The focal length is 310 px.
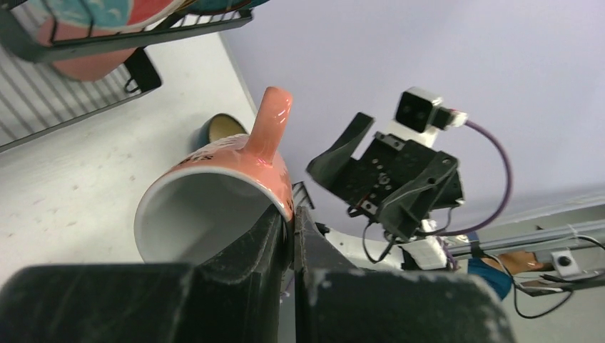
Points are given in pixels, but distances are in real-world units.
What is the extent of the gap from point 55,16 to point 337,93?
66.6 cm

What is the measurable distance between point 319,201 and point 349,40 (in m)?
0.45

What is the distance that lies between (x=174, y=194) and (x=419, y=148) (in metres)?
0.27

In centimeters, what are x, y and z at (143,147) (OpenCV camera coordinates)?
(-24.5, -4.3, 47.7)

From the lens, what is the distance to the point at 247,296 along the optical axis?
0.05m

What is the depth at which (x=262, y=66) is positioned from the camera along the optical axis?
0.82 meters

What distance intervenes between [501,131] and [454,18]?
0.28 m

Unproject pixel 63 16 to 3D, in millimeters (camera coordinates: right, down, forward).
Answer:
(-137, -91, 176)

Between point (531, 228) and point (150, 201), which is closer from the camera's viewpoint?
point (150, 201)

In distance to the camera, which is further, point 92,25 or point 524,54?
point 524,54

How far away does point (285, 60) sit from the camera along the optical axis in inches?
31.38

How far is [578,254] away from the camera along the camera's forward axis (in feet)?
2.22

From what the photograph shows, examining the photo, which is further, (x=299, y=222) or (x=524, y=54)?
(x=524, y=54)

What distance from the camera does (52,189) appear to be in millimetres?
354

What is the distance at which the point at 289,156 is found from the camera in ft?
2.92

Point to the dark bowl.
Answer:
(222, 130)

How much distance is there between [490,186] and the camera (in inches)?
30.20

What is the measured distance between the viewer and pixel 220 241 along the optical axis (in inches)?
6.76
